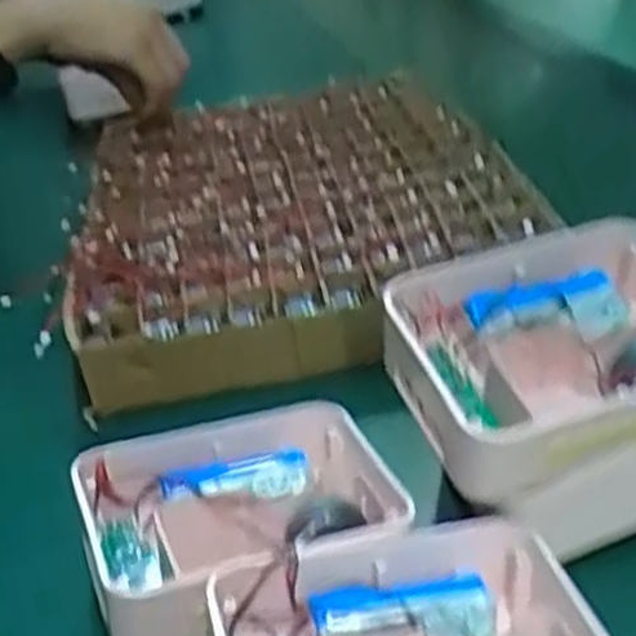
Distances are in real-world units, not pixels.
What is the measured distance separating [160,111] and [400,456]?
37.2 centimetres

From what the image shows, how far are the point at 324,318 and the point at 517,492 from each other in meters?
0.18

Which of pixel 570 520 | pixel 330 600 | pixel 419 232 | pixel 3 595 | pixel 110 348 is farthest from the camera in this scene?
pixel 419 232

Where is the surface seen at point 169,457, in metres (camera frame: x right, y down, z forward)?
(-0.065, 0.061, 0.443)

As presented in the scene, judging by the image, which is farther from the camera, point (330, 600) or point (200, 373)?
point (200, 373)

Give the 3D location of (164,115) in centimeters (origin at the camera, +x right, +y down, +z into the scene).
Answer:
(-11.5, -15.1, 77.1)

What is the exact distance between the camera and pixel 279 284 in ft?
1.88

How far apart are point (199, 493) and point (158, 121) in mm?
416

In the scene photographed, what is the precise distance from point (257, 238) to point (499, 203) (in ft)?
0.50

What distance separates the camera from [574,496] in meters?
0.40

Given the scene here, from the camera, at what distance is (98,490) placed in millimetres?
421

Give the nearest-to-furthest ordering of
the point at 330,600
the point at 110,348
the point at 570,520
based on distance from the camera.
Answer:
the point at 330,600 < the point at 570,520 < the point at 110,348

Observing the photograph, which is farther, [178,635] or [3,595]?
[3,595]

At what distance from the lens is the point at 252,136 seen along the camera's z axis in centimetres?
77.5

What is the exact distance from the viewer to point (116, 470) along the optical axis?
42.4 centimetres

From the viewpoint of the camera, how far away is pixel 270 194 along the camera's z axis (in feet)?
2.23

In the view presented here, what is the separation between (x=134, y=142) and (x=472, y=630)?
1.758ft

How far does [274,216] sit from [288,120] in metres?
0.16

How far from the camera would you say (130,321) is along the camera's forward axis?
1.850ft

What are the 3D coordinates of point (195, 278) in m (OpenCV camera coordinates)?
(-0.072, -0.023, 0.600)

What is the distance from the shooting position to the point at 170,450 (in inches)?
17.49

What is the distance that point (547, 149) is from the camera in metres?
1.44
